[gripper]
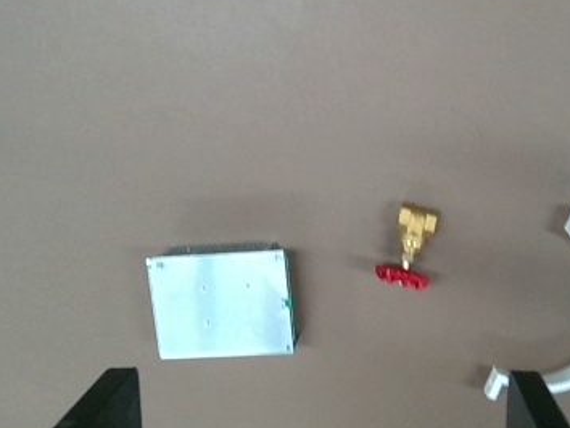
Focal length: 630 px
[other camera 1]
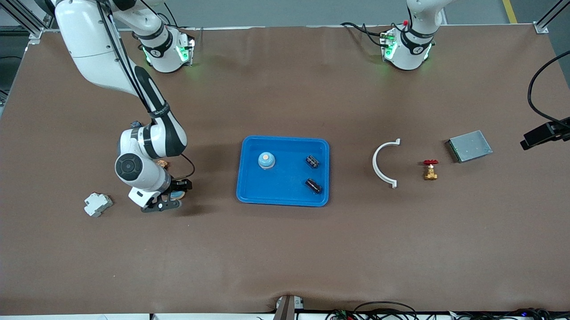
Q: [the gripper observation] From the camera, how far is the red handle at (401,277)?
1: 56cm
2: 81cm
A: 1
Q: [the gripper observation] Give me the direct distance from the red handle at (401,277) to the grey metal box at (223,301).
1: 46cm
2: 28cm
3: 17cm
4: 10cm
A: 3
